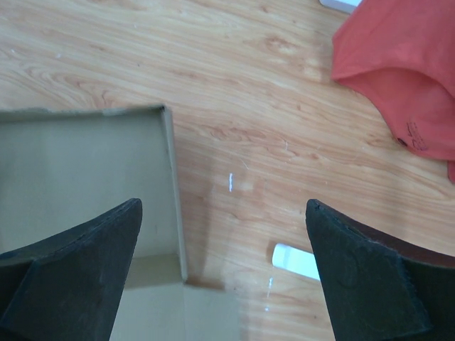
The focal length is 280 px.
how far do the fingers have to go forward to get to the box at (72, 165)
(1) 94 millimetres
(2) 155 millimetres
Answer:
(2)
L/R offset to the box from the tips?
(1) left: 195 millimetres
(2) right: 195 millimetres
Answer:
(1)
